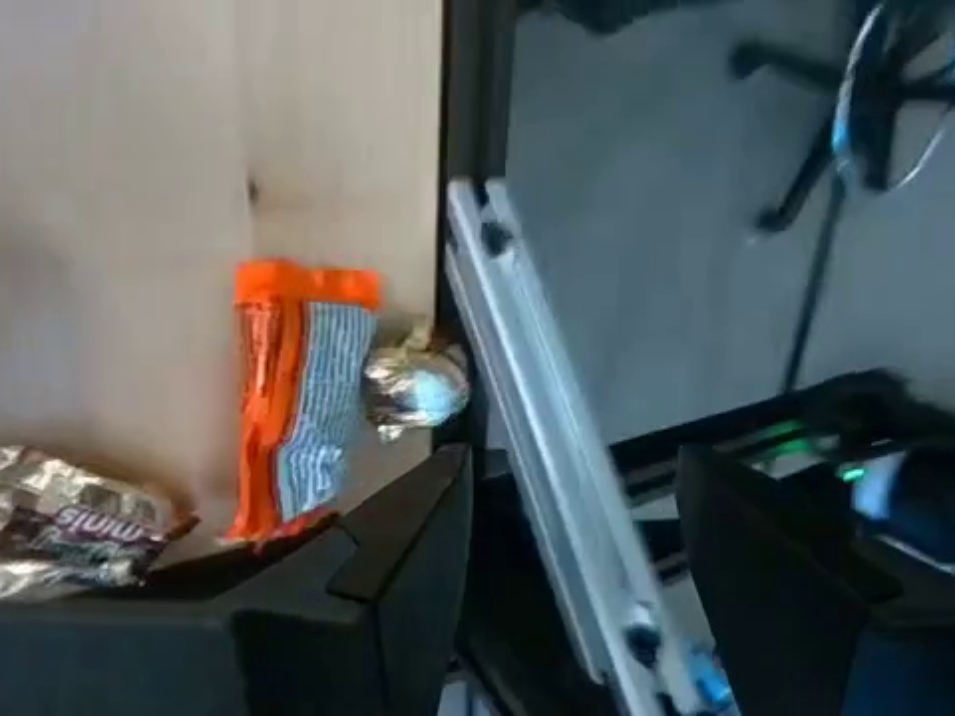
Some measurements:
### Which side of the flat orange packet at (299, 398) is the inner side, facing the silver bar at (64, 522), in the image, left or right?
Left.

### Was the camera aimed too far left to have the flat orange packet at (299, 398) centred?
No.

### If horizontal pixel positions are counted from the image's left edge, is the silver bar at (64, 522)'s value larger or smaller than the gripper's?
Smaller.

### Would a rule saying the gripper must be to the left of the foil ball at (414, 382), in the camera's view, be satisfied?
No.

### Trimming the image from the bottom edge upward, which of the flat orange packet at (299, 398) or the silver bar at (64, 522) stays visible longer?
The flat orange packet.

### Would a rule saying the gripper must be to the left of the foil ball at (414, 382), in the camera's view, be satisfied?
No.

